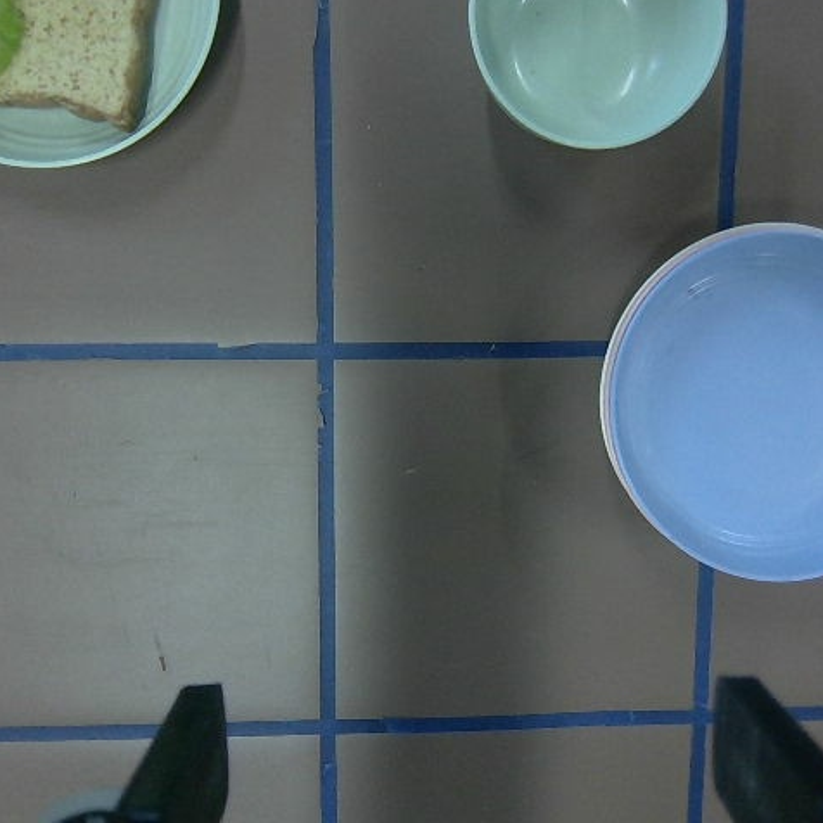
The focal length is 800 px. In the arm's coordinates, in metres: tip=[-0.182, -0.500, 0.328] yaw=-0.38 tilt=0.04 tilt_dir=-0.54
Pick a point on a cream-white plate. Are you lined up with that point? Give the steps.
Cream-white plate: at (38, 139)
Where the gripper would land: (400, 443)
Gap right in the picture ~ -0.204 m
Gap up in the picture ~ 0.178 m
Picture right, in the arm's axes = (cos(yaw), sin(yaw)) = (cos(-0.38), sin(-0.38)) = (0.929, -0.371)
Picture up, in the arm's axes = (-sin(yaw), cos(yaw)) = (0.371, 0.929)
Move = gap right * picture right + gap up * picture up = -0.204 * (0.929, -0.371) + 0.178 * (0.371, 0.929) = (-0.123, 0.241) m
Goal = tip + move = (-0.182, -0.500) + (-0.123, 0.241) = (-0.305, -0.259) m
Distance to move = sqrt((-0.123)**2 + 0.241**2) = 0.271 m
Lined up (within 0.02 m)? 0.271 >= 0.02, so no
